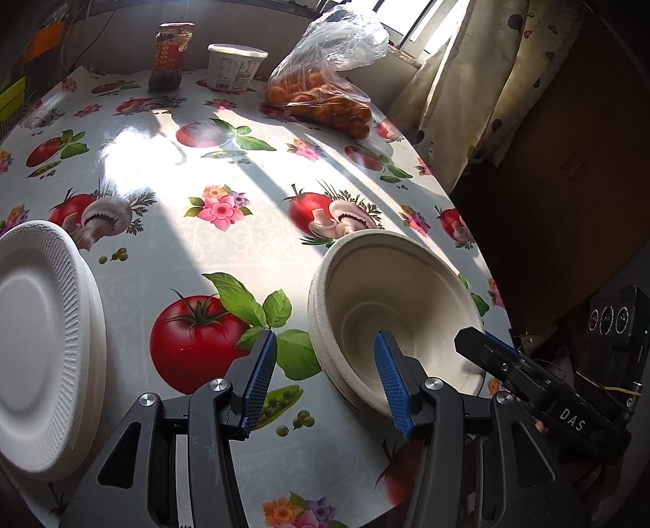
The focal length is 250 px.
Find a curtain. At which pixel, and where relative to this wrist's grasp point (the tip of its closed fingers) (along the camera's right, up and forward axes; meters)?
(487, 102), offset (0.407, 0.458, 0.278)

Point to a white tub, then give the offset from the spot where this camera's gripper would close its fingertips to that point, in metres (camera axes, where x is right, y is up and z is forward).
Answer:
(235,67), offset (-0.156, 0.400, 0.180)

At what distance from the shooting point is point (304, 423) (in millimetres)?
137

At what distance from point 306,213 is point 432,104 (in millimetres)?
508

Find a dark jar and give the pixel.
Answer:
(168,57)

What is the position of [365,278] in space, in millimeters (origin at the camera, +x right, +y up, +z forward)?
(30, -4, 176)

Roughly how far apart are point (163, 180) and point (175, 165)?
27 mm

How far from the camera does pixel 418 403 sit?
7.1 centimetres

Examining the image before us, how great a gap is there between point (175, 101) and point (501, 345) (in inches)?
19.69

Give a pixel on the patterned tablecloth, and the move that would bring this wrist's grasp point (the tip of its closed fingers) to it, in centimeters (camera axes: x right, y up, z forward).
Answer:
[227,243], offset (-7.6, 5.8, 5.6)

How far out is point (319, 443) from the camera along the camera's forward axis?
133 mm

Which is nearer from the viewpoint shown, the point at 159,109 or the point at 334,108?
the point at 159,109

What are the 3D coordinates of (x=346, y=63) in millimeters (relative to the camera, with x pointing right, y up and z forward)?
(38, 345, 302)

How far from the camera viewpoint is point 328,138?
0.365 m

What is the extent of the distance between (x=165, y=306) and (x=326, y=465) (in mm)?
147

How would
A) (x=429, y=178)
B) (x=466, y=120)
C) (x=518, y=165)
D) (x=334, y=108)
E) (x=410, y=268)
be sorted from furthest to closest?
(x=518, y=165) > (x=466, y=120) > (x=429, y=178) > (x=334, y=108) > (x=410, y=268)

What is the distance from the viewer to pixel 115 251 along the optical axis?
0.139 metres

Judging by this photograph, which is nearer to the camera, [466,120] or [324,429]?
[324,429]

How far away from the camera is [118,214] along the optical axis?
0.505 feet

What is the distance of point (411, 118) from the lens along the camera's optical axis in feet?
2.089

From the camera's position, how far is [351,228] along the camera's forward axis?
25.7 cm
